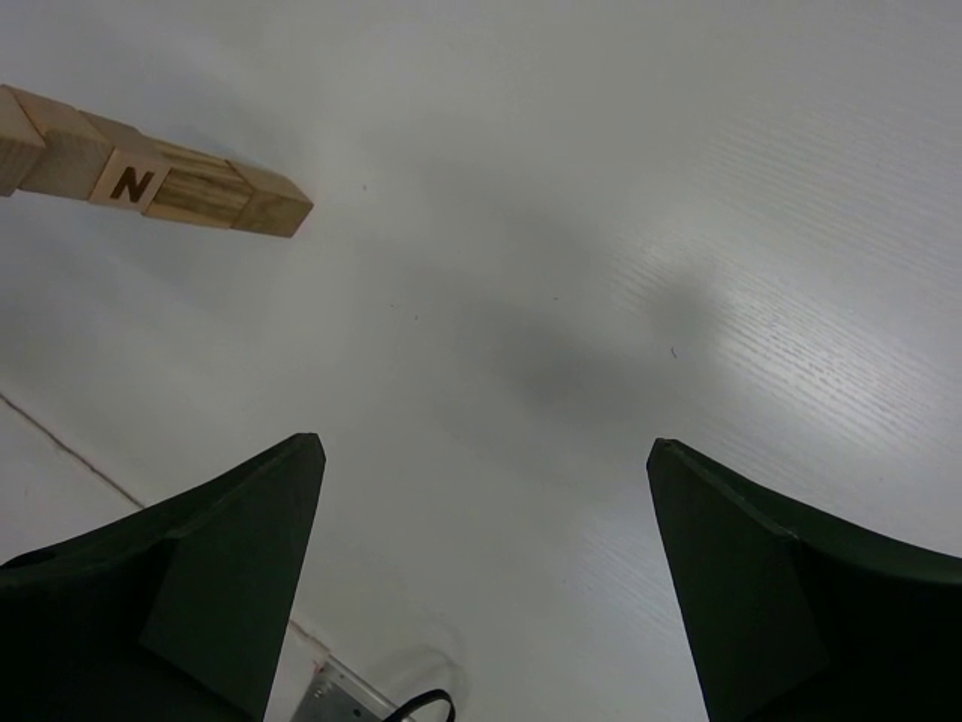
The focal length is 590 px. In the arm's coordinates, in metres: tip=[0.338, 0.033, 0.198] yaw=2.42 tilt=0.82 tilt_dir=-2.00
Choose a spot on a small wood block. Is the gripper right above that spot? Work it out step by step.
Small wood block: at (136, 172)
Where the gripper would land: (590, 375)
Gap right in the picture ≈ -0.193 m
Gap up in the picture ≈ 0.102 m
Picture right, in the arm's axes = (cos(yaw), sin(yaw)) = (cos(2.42), sin(2.42)) = (-0.751, 0.661)
Picture up, in the arm's axes = (-sin(yaw), cos(yaw)) = (-0.661, -0.751)
Move = gap right · picture right + gap up · picture up = -0.193 · (-0.751, 0.661) + 0.102 · (-0.661, -0.751) = (0.078, -0.204) m
Target = tip + move = (0.338, 0.033) + (0.078, -0.204) = (0.416, -0.171) m
Length of the move = √(0.078² + (-0.204)²) = 0.218 m
Lined up (within 0.02 m)? 0.218 ≥ 0.02, so no
